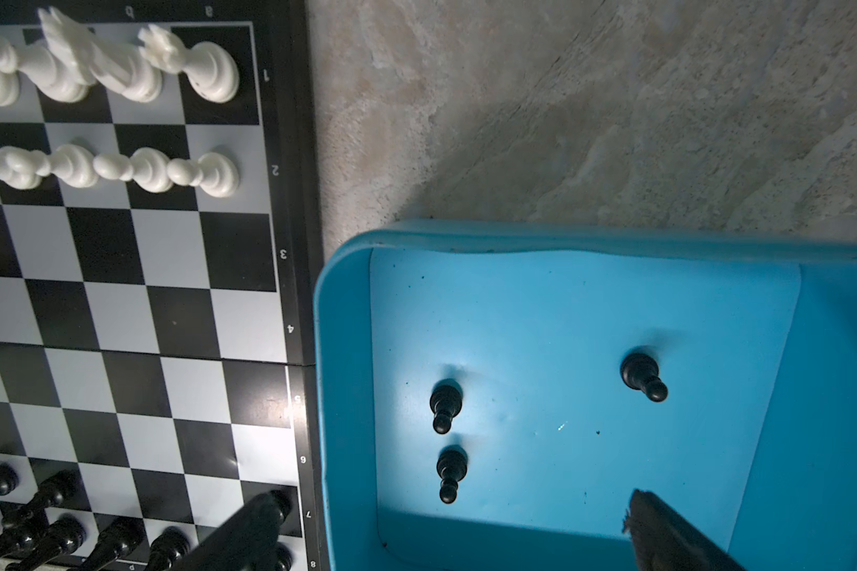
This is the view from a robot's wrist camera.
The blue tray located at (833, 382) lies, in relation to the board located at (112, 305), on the right side of it in the image.
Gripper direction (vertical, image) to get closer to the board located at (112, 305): up.
